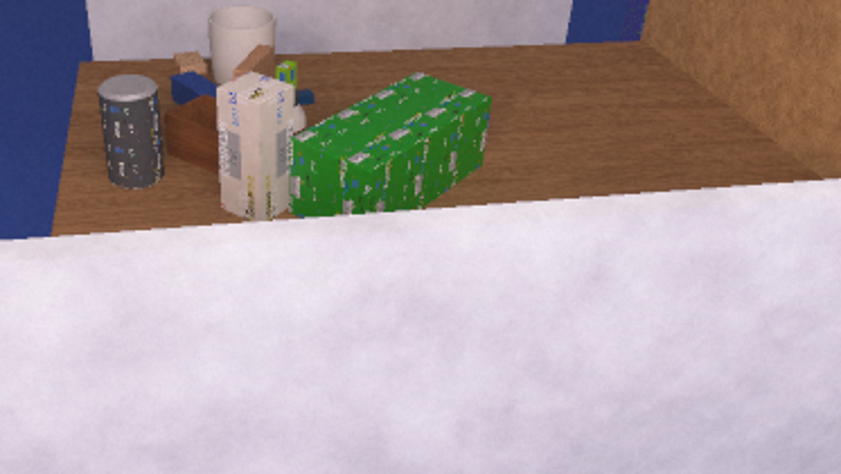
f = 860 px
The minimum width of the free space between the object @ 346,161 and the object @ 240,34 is 26 cm.
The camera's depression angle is 34 degrees.
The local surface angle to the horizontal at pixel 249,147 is 90 degrees.
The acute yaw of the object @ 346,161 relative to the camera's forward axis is 31 degrees.
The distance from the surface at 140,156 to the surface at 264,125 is 18 cm.
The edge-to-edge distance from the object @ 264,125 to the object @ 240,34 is 28 cm.
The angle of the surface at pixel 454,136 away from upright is 1 degree.
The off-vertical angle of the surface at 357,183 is 0 degrees.
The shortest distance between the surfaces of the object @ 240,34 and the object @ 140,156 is 24 cm.
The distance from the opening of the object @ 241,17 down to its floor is 9 cm.
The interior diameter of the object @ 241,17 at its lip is 9 cm.
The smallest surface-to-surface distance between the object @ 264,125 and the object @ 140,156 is 9 cm.
